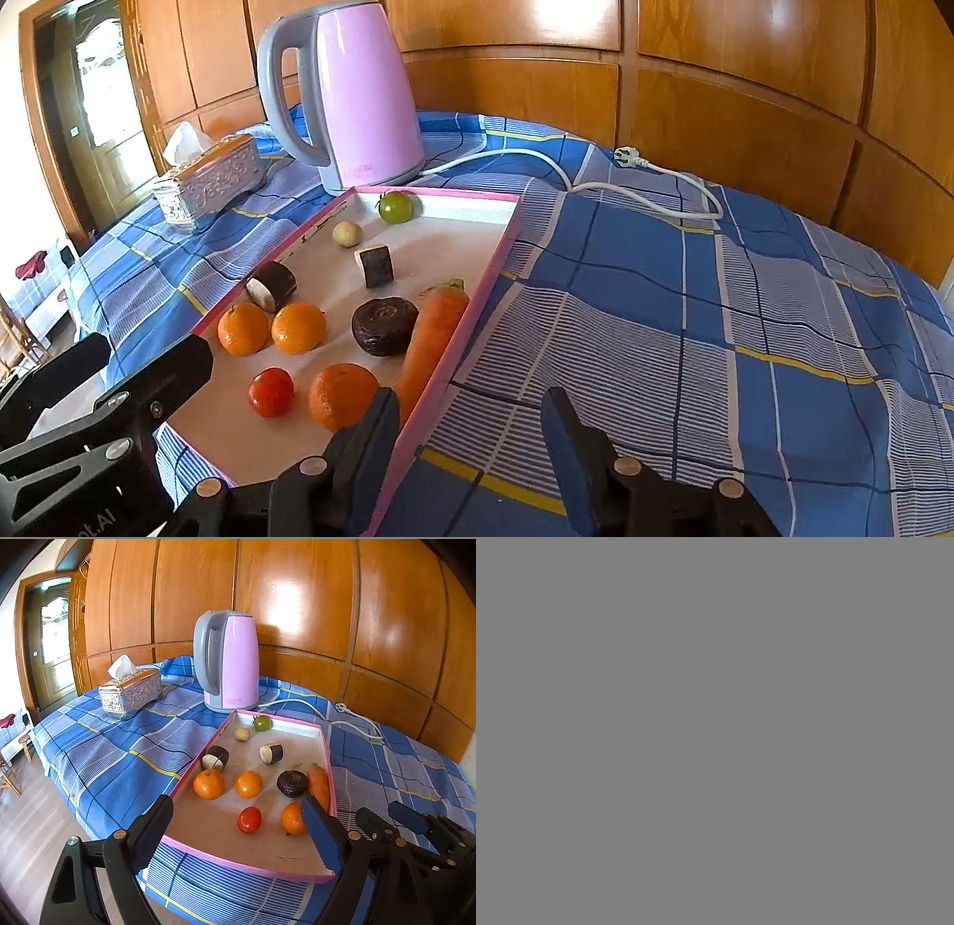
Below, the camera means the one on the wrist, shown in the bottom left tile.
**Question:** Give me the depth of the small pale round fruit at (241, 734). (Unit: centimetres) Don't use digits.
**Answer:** thirty-three centimetres

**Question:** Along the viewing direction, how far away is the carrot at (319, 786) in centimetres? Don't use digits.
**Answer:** twenty-two centimetres

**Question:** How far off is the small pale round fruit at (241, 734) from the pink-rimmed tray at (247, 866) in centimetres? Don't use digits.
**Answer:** twenty-three centimetres

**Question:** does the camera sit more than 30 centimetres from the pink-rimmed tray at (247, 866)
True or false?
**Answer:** false

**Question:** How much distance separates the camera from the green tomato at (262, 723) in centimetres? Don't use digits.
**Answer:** thirty-five centimetres

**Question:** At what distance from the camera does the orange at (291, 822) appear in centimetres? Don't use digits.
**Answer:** seventeen centimetres

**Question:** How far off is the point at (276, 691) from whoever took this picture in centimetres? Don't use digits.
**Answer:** fifty-six centimetres

